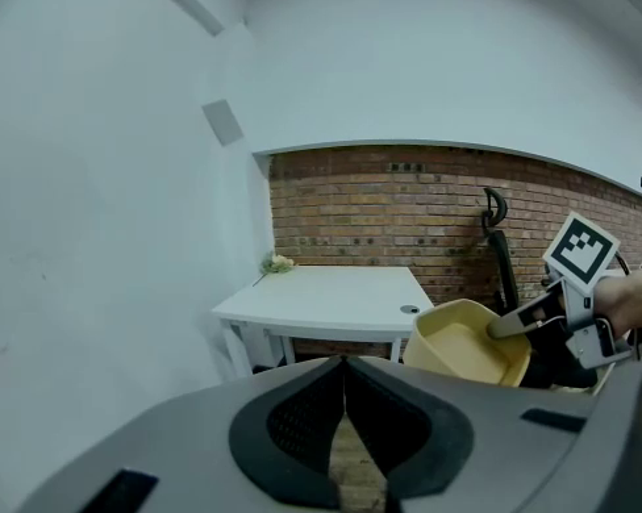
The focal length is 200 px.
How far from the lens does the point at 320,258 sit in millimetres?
1188

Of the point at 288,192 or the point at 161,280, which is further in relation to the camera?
the point at 288,192

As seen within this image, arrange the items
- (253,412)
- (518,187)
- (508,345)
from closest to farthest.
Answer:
1. (253,412)
2. (508,345)
3. (518,187)

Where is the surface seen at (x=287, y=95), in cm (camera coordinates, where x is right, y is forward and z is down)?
(-18.9, 87.3, -83.6)

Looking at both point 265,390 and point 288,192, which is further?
point 288,192

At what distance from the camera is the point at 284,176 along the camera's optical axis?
1131 mm

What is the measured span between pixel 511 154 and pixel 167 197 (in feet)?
5.751

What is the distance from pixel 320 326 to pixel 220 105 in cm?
105.6

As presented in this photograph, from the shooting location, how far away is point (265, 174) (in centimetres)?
112.3

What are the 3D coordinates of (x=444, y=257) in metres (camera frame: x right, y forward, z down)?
(0.709, 1.023, 0.001)

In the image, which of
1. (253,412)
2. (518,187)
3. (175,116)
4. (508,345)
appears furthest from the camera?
(518,187)

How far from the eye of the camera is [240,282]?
3.612 ft

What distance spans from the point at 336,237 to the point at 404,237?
39.1 cm

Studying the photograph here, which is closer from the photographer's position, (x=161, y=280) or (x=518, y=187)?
(x=161, y=280)

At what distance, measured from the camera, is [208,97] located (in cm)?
75.4

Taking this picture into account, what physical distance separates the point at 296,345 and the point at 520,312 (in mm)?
1404

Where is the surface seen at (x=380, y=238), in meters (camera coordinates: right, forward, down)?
(0.337, 1.086, -0.102)

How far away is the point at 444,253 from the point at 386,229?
37.0 cm

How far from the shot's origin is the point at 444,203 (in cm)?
96.3

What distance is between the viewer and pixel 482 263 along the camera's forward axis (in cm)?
97.4

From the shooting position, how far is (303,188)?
3.685 feet

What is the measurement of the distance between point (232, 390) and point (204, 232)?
99.4 cm

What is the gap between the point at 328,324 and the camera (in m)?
0.589
